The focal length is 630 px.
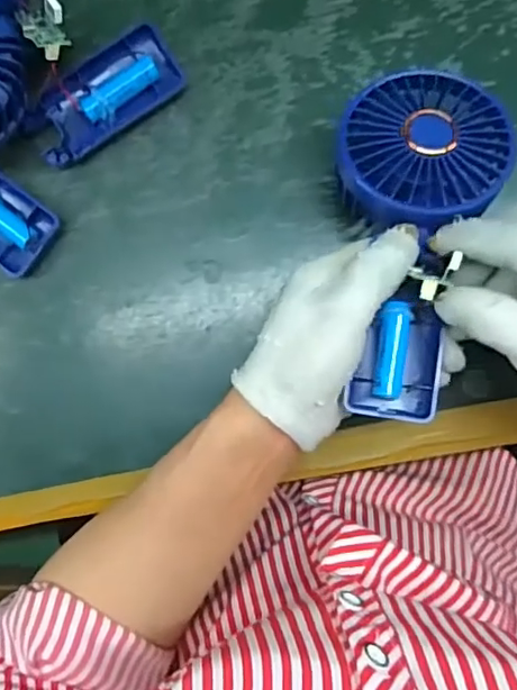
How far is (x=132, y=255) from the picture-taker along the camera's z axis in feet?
1.240

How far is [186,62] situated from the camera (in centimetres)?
38.2

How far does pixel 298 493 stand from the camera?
45.6 cm

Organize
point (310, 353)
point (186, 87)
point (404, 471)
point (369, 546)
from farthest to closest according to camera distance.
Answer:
point (404, 471), point (186, 87), point (369, 546), point (310, 353)

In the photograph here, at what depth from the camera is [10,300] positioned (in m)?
0.375

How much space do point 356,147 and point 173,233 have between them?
4.62 inches

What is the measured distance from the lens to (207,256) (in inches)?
15.02

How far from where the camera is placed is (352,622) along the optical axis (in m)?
0.278

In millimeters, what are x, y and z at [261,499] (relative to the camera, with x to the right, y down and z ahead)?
(1, 85, 344)

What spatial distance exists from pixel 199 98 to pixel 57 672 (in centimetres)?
33.2

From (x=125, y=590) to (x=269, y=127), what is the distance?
27.8 centimetres

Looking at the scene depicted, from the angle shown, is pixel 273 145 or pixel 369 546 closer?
pixel 369 546

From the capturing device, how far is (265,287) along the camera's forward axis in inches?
15.06

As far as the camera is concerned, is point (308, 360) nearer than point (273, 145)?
Yes

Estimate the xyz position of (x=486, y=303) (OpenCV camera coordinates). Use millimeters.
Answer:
(106, -19, 306)

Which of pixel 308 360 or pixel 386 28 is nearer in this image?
pixel 308 360

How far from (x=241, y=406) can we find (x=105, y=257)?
133mm

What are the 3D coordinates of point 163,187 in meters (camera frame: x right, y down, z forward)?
(-0.058, -0.095, 0.379)

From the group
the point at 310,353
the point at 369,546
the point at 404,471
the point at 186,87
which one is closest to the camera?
the point at 310,353

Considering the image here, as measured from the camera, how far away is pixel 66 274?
37.7 centimetres

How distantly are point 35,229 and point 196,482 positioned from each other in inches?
7.09

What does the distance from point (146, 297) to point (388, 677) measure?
238mm

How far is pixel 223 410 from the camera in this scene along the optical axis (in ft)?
1.055
